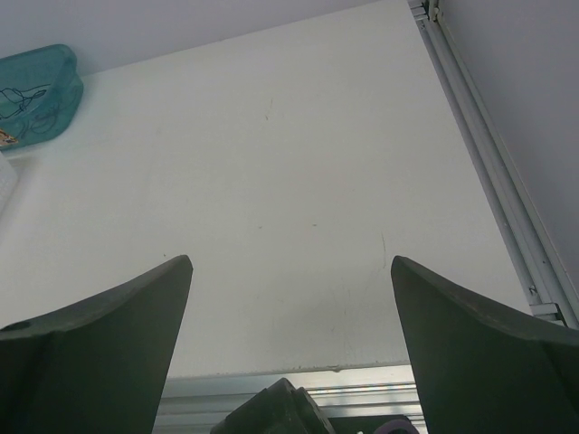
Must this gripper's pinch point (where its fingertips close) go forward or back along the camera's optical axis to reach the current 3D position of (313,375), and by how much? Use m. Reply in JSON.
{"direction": "forward", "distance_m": 0.239}

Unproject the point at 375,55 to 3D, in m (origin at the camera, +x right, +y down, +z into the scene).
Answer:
(0.158, -0.305, 0.679)

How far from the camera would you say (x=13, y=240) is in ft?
1.99

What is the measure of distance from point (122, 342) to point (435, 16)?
2.833 feet

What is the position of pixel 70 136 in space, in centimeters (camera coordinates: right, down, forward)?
(-47.3, -16.6, 74.3)

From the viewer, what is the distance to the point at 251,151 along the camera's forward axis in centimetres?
60.3

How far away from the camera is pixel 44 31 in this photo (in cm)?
78.4

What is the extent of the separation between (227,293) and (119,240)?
215 millimetres

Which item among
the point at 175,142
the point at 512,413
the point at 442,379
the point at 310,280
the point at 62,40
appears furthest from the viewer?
the point at 62,40

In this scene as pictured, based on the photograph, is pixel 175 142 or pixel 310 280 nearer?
pixel 310 280

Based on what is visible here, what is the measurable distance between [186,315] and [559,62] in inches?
21.64

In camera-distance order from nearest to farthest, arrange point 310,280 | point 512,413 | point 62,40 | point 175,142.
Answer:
point 512,413 < point 310,280 < point 175,142 < point 62,40

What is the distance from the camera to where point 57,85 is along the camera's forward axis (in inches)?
28.38

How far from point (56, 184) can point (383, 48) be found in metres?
0.68

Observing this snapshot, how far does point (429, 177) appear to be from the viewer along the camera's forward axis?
19.87 inches

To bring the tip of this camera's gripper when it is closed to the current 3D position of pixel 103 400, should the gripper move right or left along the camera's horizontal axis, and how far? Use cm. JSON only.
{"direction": "left", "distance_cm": 4.3}

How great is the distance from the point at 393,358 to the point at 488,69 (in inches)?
19.53

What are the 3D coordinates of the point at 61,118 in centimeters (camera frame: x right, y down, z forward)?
(-48.9, -20.1, 73.8)

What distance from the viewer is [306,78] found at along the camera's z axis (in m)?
0.69

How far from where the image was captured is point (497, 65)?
556 millimetres

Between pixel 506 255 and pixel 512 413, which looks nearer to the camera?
pixel 512 413

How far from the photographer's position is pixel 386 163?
534 millimetres

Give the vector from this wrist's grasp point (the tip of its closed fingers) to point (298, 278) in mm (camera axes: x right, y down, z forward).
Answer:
(9, 63, 306)

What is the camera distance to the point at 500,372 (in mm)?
71

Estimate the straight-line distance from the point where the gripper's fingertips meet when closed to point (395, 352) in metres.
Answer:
0.29

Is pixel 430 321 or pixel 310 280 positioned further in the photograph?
pixel 310 280

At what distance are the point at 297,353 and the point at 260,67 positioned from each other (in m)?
0.58
